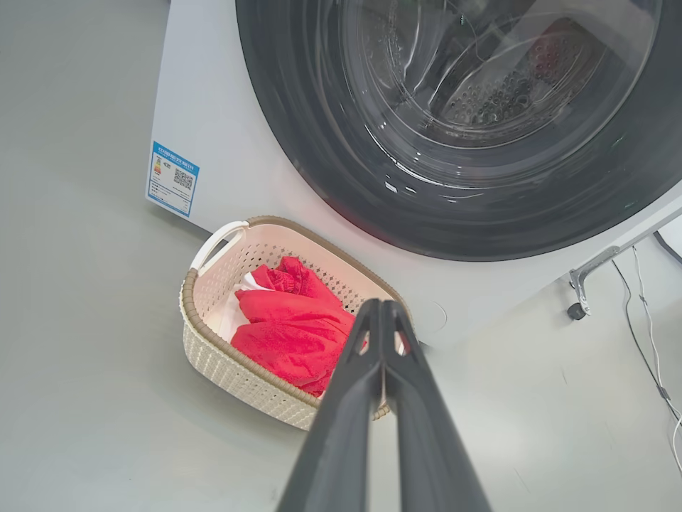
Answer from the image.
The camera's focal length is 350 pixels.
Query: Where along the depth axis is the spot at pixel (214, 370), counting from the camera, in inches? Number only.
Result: 14.1
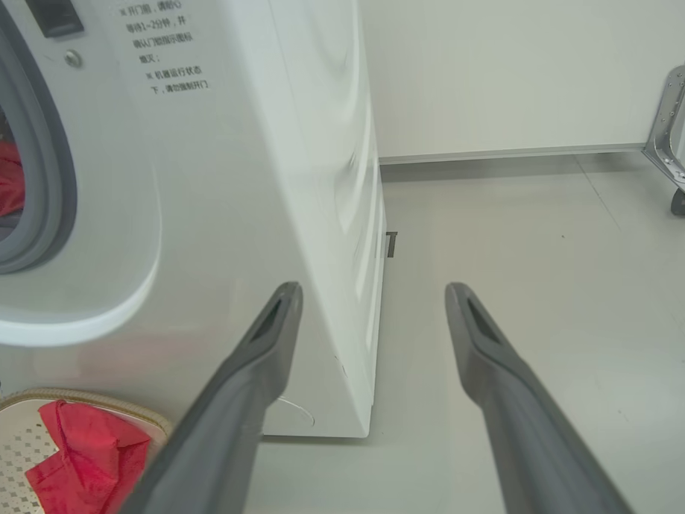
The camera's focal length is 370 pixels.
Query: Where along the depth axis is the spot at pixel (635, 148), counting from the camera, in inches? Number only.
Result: 28.5
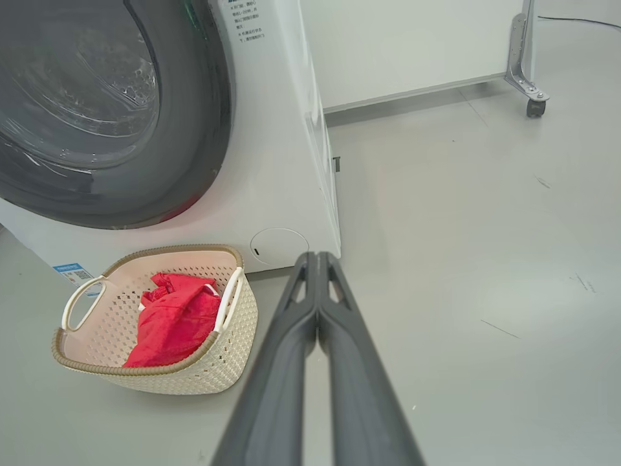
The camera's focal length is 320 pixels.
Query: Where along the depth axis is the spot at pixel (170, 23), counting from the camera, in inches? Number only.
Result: 13.4
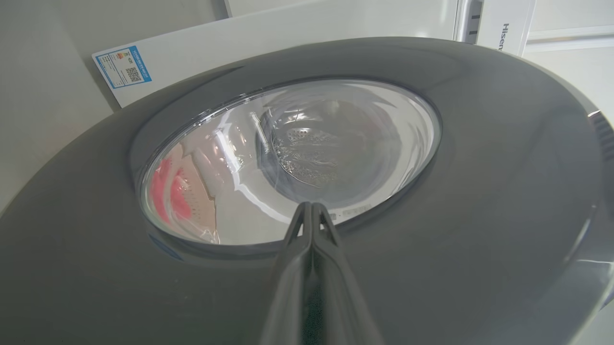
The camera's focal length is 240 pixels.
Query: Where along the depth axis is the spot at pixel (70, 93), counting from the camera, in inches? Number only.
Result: 16.0
